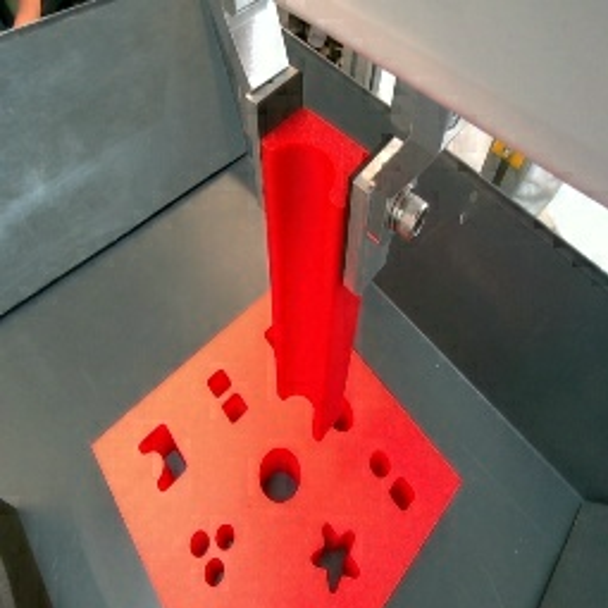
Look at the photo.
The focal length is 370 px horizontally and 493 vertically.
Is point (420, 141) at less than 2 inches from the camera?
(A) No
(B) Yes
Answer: A
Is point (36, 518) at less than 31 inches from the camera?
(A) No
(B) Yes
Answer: B
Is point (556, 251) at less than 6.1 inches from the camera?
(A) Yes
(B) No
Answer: B
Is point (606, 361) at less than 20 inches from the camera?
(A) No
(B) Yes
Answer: B
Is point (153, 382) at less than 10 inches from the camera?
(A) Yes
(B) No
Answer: B
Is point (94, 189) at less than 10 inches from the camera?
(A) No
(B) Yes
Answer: A
